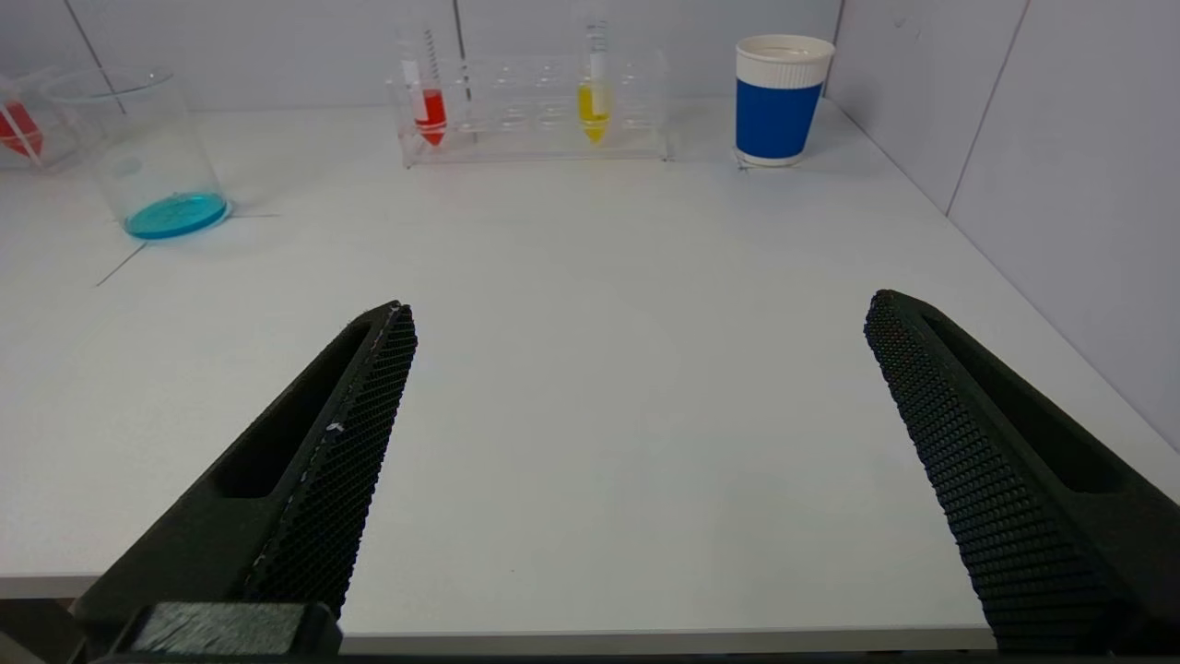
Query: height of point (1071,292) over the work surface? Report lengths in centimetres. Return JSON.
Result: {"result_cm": 2.1}
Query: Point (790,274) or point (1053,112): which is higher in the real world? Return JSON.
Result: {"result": "point (1053,112)"}
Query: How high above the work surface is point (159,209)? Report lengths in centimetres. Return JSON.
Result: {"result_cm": 2.1}
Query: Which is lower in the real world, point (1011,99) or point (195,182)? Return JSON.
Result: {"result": "point (195,182)"}
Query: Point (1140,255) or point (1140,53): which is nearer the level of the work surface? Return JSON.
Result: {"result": "point (1140,255)"}
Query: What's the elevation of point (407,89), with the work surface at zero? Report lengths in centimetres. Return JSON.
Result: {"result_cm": 6.2}
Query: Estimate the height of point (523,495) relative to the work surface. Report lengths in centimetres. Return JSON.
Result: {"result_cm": 0.0}
